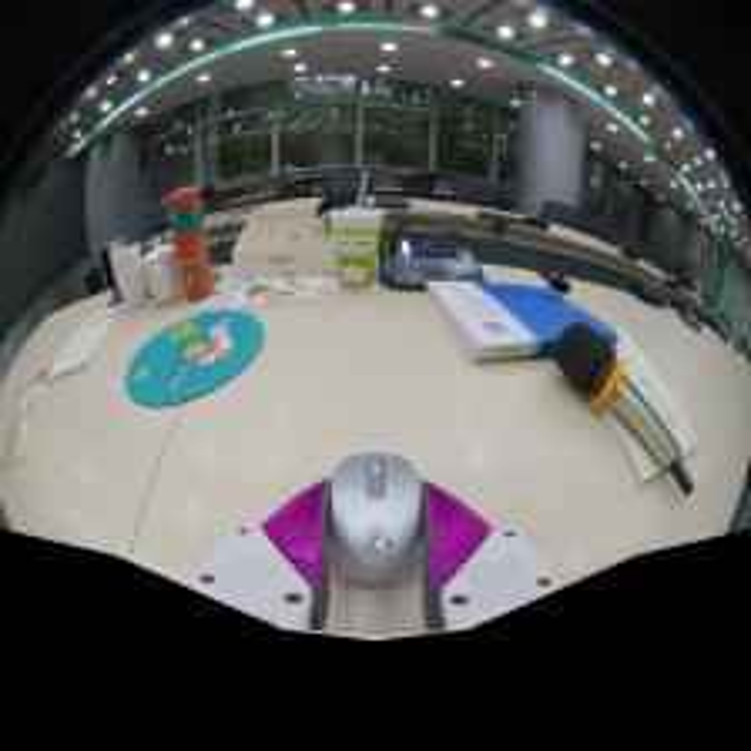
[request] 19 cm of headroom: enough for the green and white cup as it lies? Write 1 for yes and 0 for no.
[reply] 1
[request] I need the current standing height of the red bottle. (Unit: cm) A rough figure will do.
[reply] Roughly 21 cm.
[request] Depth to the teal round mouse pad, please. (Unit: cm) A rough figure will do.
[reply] Roughly 34 cm.
